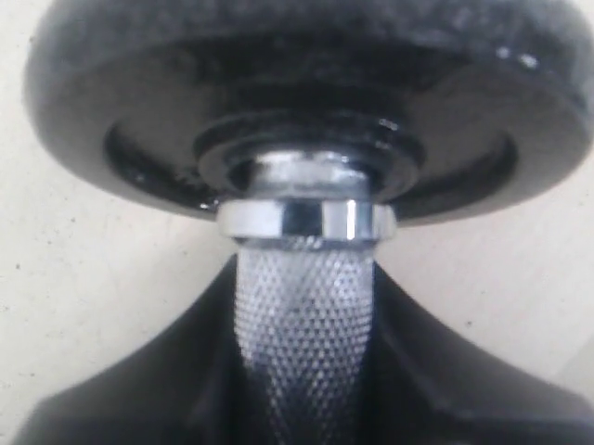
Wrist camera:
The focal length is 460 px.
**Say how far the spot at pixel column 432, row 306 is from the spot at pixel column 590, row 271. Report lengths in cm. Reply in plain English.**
A straight line from the spot at pixel column 432, row 306 to the spot at pixel column 590, row 271 would be 3.9 cm long.

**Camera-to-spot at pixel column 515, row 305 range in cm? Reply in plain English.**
The spot at pixel column 515, row 305 lies at roughly 11.6 cm from the camera.

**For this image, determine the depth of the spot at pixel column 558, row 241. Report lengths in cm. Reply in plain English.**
The z-distance from the camera to the spot at pixel column 558, row 241 is 11.5 cm.

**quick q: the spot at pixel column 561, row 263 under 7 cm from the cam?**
nope

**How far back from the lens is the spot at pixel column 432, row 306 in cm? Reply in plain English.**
The distance between the camera and the spot at pixel column 432, row 306 comes out to 11.9 cm.

